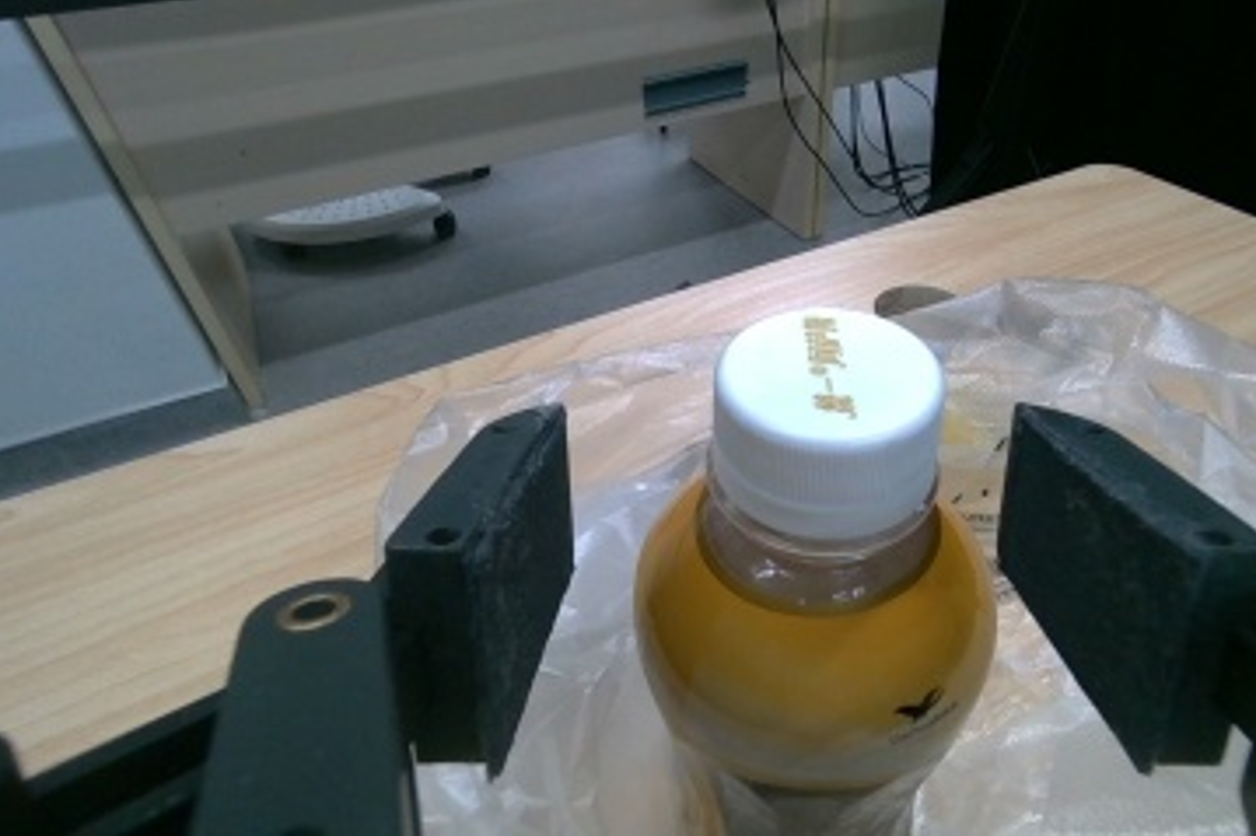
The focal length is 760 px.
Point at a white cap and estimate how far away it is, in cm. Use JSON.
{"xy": [827, 411], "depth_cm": 9.1}
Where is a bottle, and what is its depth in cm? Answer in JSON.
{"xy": [816, 599], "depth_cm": 10.3}
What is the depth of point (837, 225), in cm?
175.6
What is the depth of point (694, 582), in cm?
11.2
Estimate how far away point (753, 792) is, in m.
0.116
